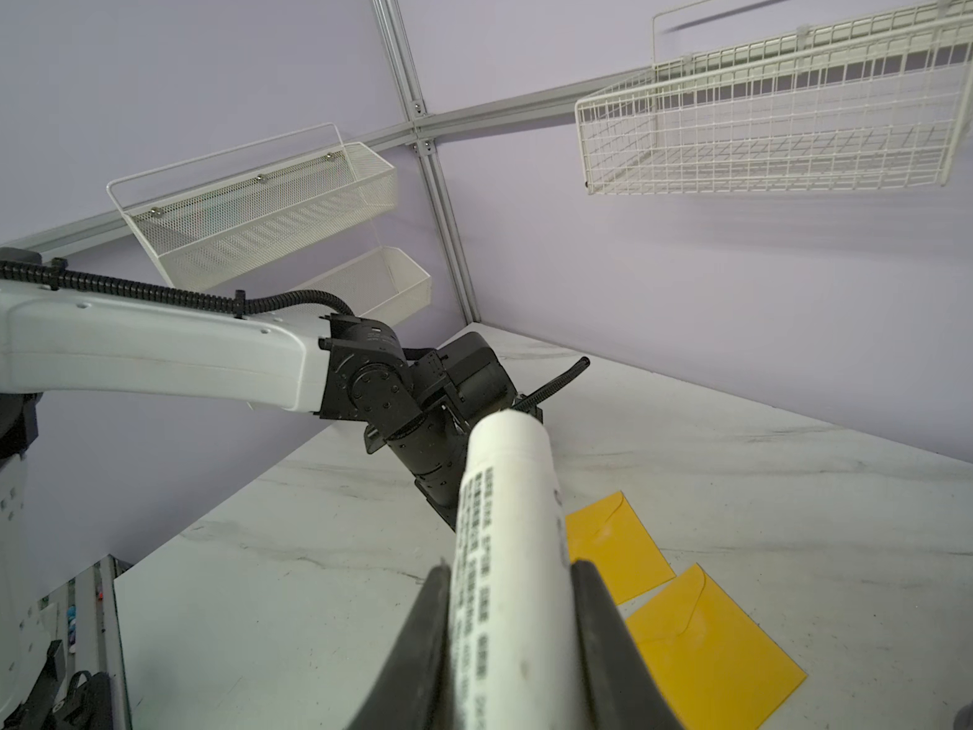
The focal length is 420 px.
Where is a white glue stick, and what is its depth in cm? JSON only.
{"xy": [517, 687], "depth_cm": 5.9}
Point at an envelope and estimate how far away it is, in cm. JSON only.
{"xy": [724, 676], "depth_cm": 34.0}
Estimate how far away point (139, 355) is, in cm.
25.7
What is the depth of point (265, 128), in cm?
65.2
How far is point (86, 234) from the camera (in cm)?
53.0
